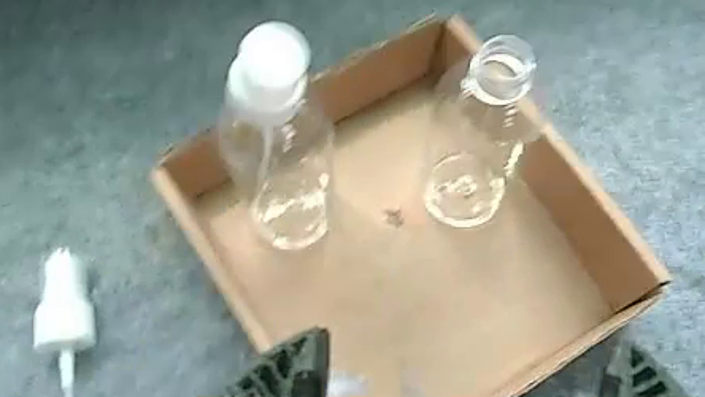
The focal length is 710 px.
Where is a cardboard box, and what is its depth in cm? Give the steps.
Location: (446, 319)
Endpoints: (313, 78), (517, 396)
Span in pixels = √((517 - 313)² + (396 - 78)²) = 378 px
Actual span ≈ 15.7 cm
Distance from the camera = focal length × actual span / span in pixels = 710 × 15.7 / 378 = 29.5 cm
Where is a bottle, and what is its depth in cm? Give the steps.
Location: (273, 131)
Endpoints: (218, 135), (332, 135)
Span in pixels = 332 - 218 = 114 px
Actual span ≈ 4.0 cm
Distance from the camera = focal length × actual span / span in pixels = 710 × 4.0 / 114 = 24.9 cm
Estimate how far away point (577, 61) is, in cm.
37.2
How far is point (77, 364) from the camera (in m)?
0.298
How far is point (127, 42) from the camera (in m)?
0.358
